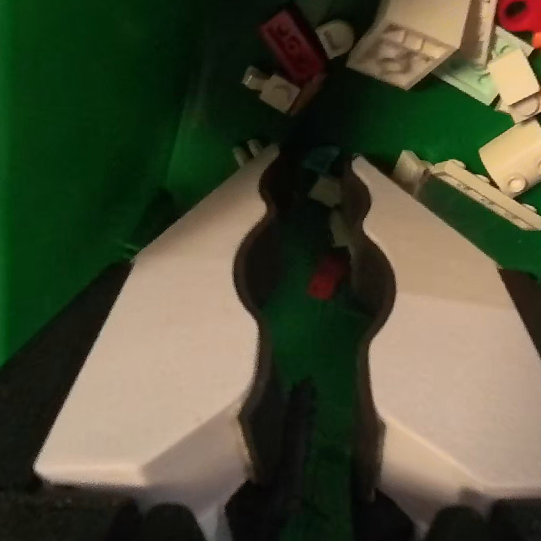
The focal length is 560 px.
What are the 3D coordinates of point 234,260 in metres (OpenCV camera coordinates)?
(-0.005, -0.003, 0.097)

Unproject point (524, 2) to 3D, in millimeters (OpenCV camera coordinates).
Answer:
(54, -57, 110)

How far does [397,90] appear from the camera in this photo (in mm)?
132

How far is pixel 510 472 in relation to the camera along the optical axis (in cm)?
6.5

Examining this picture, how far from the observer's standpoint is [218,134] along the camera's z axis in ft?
0.490

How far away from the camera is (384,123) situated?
0.454ft

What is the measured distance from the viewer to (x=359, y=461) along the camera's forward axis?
8.0 cm

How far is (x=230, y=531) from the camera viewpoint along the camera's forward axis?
104 millimetres

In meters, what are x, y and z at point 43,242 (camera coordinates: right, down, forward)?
(-0.039, -0.006, 0.101)

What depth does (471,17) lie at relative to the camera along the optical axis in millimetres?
110

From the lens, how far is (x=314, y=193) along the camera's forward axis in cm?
15.3

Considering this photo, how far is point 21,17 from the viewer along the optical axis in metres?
0.064
